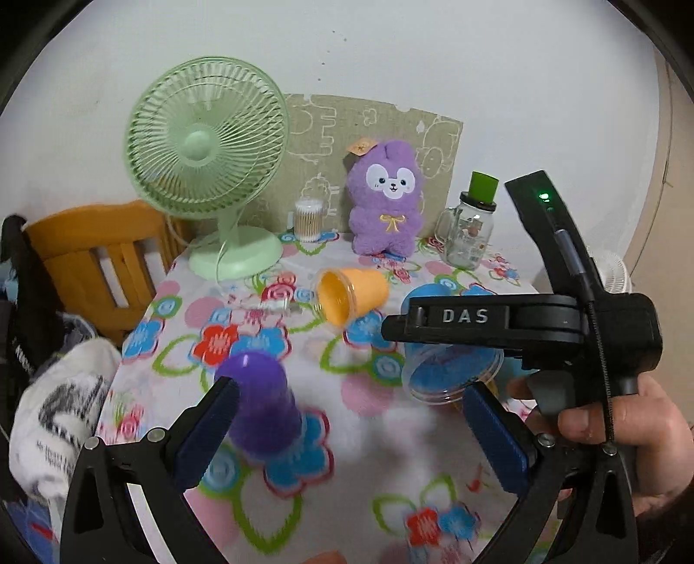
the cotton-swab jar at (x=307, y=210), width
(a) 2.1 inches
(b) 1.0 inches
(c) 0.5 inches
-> (a) 2.1 inches
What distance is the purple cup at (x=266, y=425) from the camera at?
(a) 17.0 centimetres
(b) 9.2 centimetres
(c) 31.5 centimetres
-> (a) 17.0 centimetres
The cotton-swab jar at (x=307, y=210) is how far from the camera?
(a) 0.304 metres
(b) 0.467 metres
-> (b) 0.467 metres
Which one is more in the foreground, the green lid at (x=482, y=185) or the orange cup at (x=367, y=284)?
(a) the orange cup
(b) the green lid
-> (a) the orange cup
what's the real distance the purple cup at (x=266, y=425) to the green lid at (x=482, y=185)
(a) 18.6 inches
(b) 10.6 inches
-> (a) 18.6 inches
